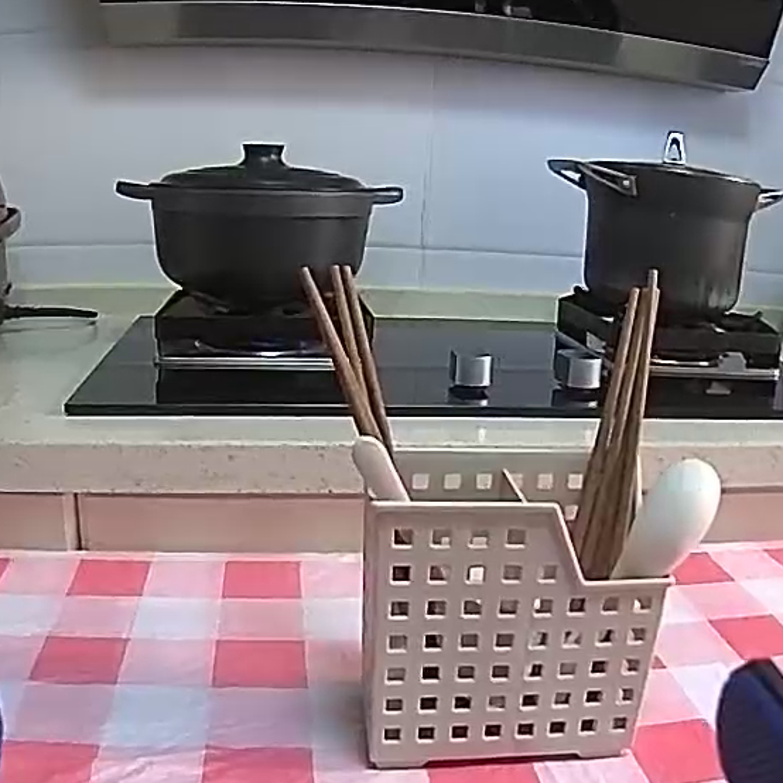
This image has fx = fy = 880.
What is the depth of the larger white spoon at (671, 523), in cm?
41.6
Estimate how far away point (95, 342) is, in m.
0.965
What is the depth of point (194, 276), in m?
0.847
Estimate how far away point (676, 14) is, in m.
1.014
